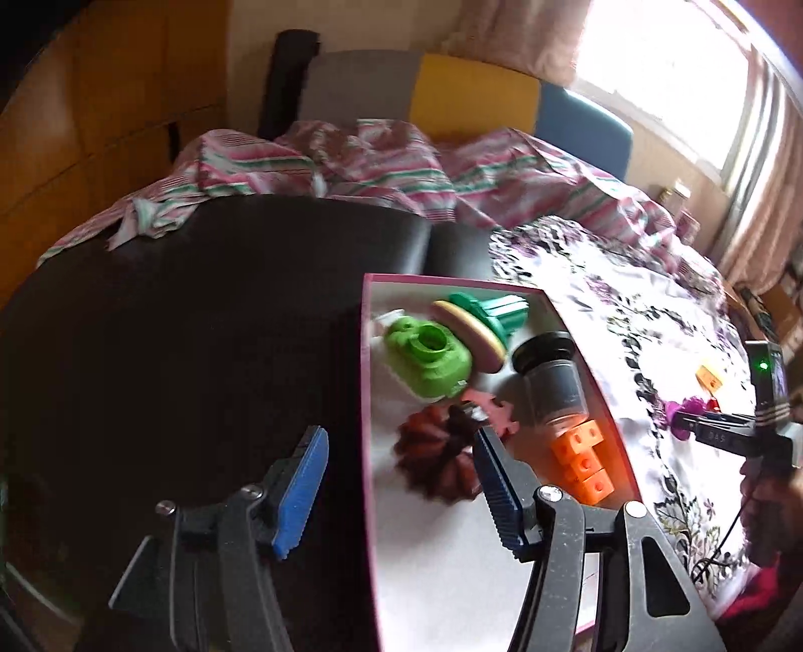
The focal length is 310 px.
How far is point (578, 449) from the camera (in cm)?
18.5
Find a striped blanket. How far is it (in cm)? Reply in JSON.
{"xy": [506, 177], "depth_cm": 59.4}
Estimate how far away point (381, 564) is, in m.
0.14
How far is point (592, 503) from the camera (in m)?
0.16
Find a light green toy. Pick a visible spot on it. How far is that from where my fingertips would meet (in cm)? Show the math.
Where the fingertips would meet: at (398, 431), depth: about 13.1 cm
Light green toy: at (425, 354), depth: about 20.1 cm
Forward = object depth - fingertip depth = 20.1 - 13.1 = 7.0 cm
Right of the fingertips: about 1.7 cm
Down from the fingertips: about -3.2 cm
Total distance = sqrt(forward^2 + right^2 + down^2) = sqrt(7.0^2 + 1.7^2 + (-3.2)^2) = 7.9 cm
